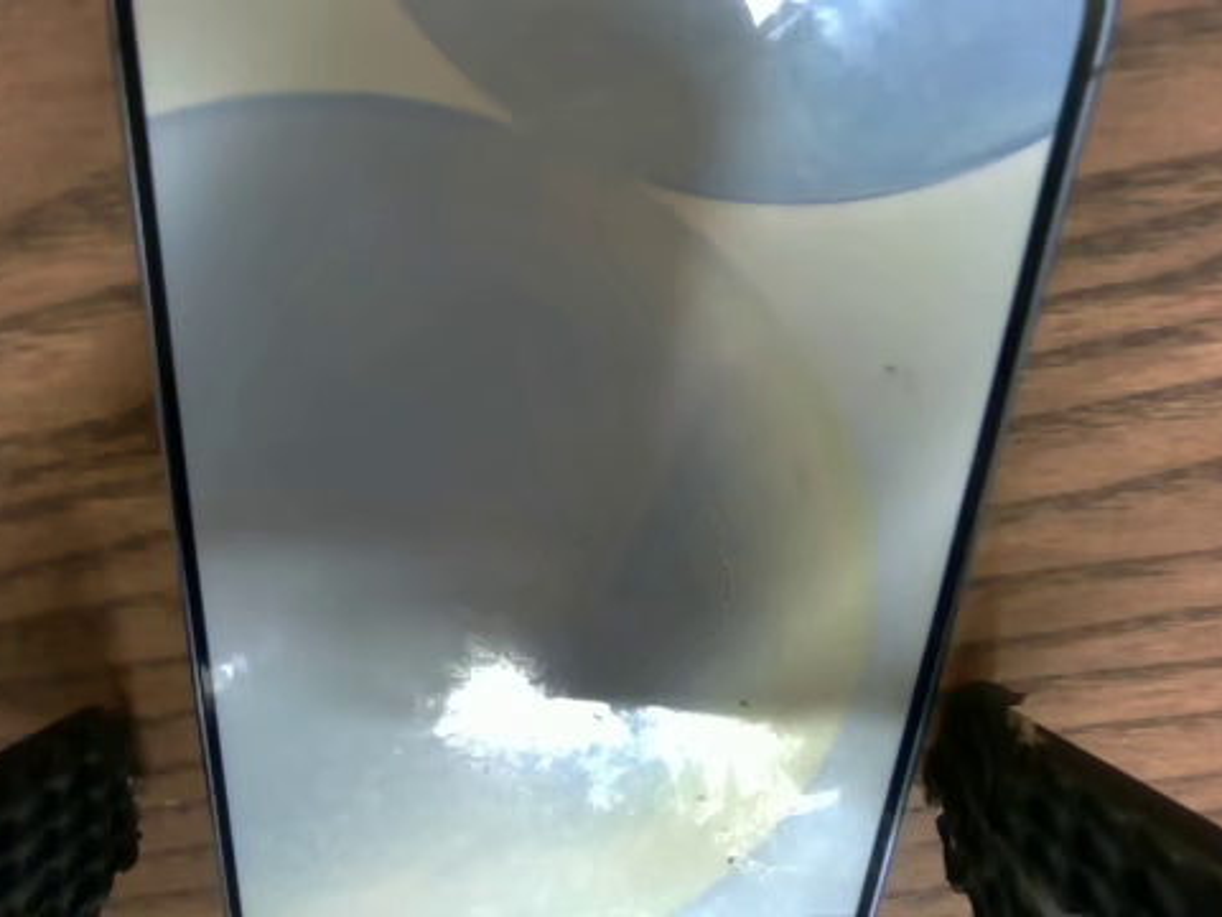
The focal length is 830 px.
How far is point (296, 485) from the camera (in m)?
0.075
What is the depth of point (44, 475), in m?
0.085
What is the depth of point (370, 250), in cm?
6.7
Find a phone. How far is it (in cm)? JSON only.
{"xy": [599, 255], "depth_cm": 6.7}
